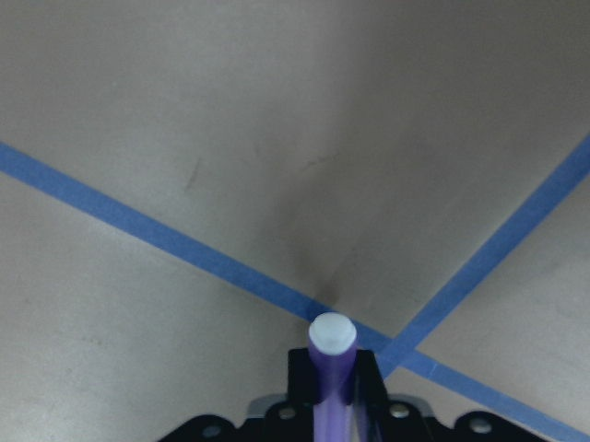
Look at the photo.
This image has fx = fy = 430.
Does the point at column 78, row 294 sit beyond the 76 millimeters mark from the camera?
yes
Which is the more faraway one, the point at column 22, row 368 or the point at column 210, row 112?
point at column 22, row 368
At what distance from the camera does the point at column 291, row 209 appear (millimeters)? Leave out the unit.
143
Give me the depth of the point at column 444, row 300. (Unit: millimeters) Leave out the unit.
159
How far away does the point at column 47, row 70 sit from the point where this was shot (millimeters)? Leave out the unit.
123
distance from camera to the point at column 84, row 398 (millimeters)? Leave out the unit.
189
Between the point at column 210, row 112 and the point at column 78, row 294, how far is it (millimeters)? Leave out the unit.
89
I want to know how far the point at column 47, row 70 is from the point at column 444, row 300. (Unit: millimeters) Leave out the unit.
151
